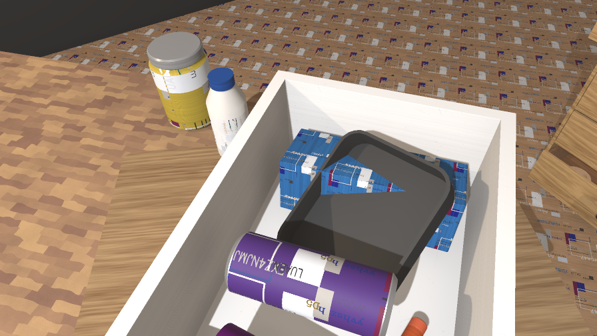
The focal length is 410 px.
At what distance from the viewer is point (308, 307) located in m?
0.31

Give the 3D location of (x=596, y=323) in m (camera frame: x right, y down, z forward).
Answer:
(0.918, 0.480, 1.251)

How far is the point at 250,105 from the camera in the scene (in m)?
0.62

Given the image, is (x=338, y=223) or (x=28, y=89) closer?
(x=338, y=223)

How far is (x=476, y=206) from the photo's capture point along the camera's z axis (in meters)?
0.43

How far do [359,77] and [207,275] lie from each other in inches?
74.45

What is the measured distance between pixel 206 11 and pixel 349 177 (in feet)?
8.43

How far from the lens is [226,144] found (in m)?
0.53

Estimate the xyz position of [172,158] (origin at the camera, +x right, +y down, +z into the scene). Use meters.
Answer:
(-0.172, -0.013, 0.553)

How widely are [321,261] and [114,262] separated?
0.851 feet

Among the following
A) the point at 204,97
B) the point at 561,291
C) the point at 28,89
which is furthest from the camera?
the point at 28,89

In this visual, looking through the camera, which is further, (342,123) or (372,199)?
(342,123)

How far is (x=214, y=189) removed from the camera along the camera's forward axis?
0.36 m

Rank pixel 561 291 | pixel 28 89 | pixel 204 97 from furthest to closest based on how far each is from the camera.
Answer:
pixel 28 89, pixel 204 97, pixel 561 291

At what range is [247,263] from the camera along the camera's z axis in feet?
1.06

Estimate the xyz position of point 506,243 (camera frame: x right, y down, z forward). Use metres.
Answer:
(0.160, 0.058, 0.313)

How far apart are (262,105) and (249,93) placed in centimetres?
21.9

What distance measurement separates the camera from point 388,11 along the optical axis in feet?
8.49

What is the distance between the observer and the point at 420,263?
1.419 feet

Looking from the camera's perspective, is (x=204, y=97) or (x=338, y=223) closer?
(x=338, y=223)

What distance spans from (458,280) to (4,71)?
79.1 centimetres

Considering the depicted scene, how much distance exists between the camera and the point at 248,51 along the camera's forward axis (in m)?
2.34

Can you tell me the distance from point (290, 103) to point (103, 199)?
26.4 cm
